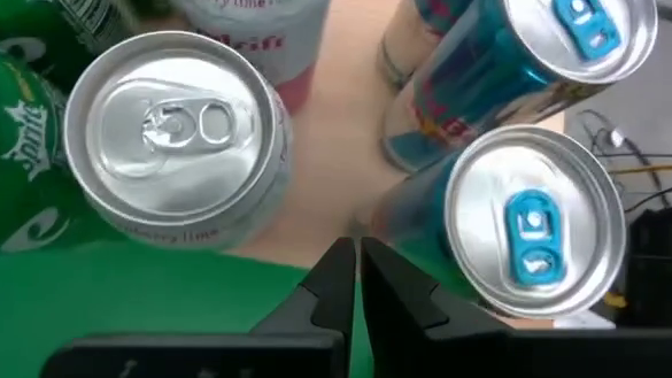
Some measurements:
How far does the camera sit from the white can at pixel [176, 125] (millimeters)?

98

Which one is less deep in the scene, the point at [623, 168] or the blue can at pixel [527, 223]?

blue can at pixel [527, 223]

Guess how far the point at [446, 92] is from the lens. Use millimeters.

148

